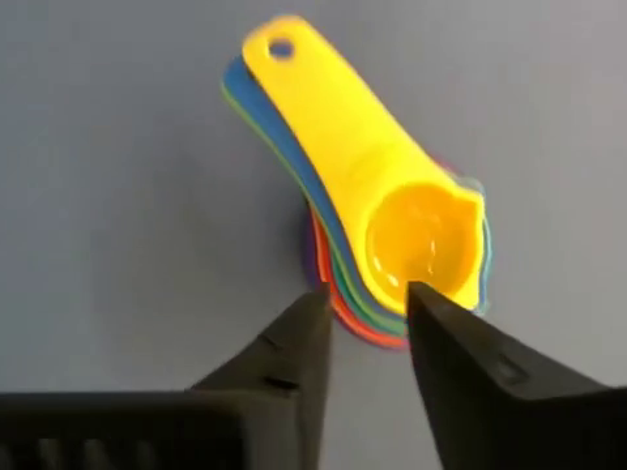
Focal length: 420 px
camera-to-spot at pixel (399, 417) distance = 245 mm
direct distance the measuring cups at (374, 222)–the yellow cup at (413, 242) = 20 mm
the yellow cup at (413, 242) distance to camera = 171 mm
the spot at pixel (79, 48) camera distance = 203 mm
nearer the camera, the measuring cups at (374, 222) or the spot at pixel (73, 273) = The measuring cups at (374, 222)
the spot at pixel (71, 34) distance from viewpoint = 202 mm
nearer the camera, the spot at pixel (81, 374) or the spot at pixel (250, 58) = The spot at pixel (250, 58)
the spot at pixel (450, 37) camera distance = 247 mm
